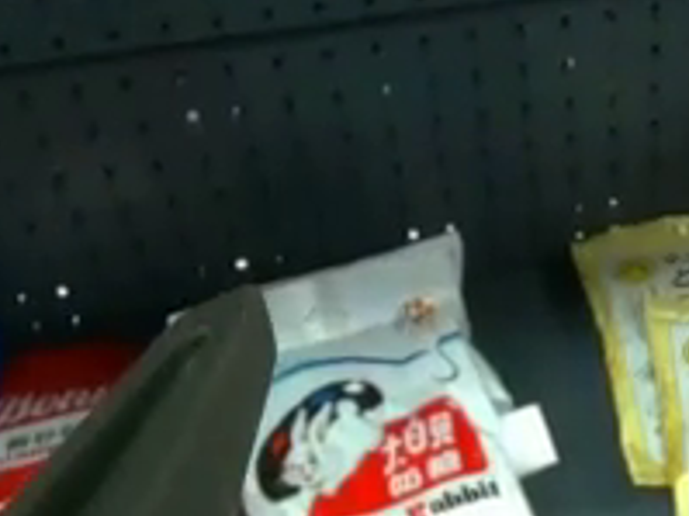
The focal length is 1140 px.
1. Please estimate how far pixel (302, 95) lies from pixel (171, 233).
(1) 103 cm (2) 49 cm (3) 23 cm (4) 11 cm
4
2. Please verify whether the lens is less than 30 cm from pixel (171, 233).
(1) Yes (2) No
2
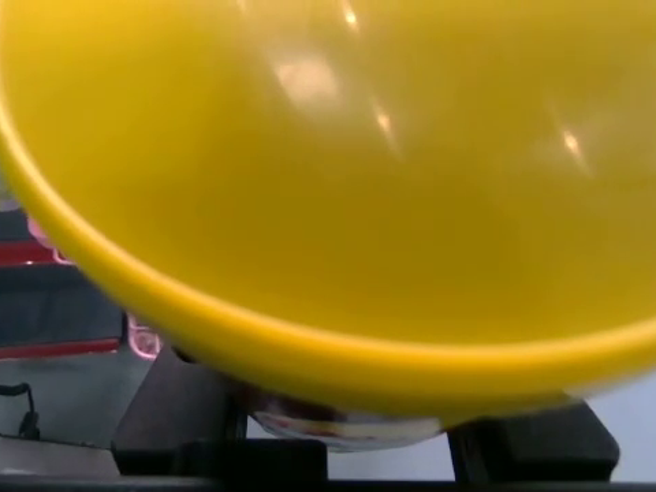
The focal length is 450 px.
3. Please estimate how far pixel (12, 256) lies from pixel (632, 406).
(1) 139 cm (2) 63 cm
1
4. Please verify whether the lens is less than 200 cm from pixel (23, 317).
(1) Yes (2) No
1
